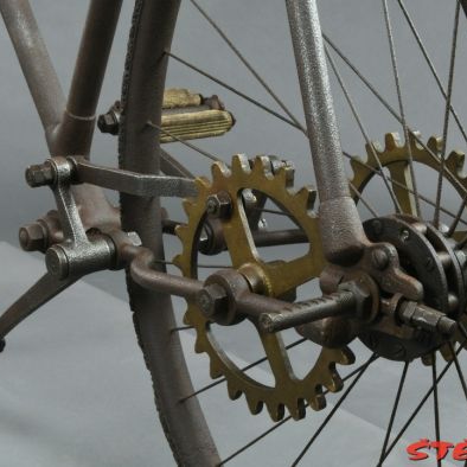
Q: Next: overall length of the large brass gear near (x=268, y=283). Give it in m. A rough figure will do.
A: 0.2
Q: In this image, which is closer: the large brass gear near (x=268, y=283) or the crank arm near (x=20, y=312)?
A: large brass gear
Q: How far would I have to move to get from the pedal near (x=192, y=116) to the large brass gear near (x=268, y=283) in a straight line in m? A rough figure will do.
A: 0.4
